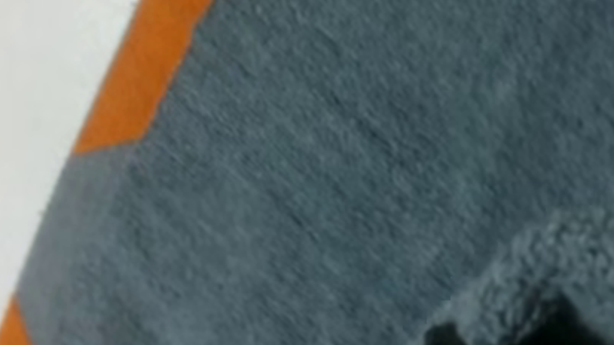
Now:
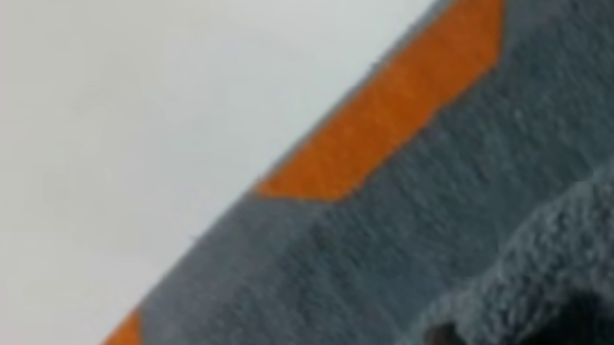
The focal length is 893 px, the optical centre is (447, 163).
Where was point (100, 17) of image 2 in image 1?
out of view
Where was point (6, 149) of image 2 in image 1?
out of view
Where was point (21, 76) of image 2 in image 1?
out of view
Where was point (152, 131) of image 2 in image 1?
out of view
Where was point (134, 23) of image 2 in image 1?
out of view
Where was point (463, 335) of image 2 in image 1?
on the gripper
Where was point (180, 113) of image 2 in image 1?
out of view
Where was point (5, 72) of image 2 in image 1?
out of view
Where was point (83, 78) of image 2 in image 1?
out of view
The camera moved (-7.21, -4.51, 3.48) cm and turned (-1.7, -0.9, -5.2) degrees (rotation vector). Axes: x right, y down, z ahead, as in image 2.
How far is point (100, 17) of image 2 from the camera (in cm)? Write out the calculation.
Same point in image 1: out of view, so can't triangulate
Depth by eye ≈ 24.9 cm
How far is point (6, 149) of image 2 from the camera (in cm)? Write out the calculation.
Same point in image 1: out of view, so can't triangulate
Depth by eye ≈ 27.3 cm
